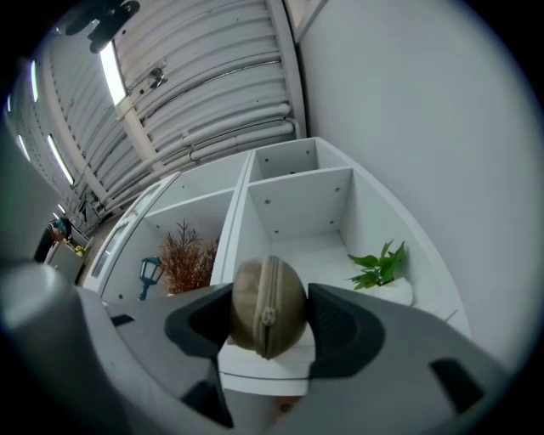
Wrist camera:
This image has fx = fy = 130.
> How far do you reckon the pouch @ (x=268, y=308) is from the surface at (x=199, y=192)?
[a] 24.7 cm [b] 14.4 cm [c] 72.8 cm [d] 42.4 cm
[c]
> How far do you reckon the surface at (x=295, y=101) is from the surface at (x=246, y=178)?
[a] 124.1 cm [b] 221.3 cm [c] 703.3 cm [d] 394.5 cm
[a]
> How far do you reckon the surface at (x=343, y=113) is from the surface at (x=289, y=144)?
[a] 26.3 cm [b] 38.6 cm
[b]
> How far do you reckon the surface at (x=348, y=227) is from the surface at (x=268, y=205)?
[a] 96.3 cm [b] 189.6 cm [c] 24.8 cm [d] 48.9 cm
[c]
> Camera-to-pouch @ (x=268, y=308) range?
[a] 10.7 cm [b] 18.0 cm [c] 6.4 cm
[c]
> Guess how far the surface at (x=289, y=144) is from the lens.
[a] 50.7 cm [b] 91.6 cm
[a]
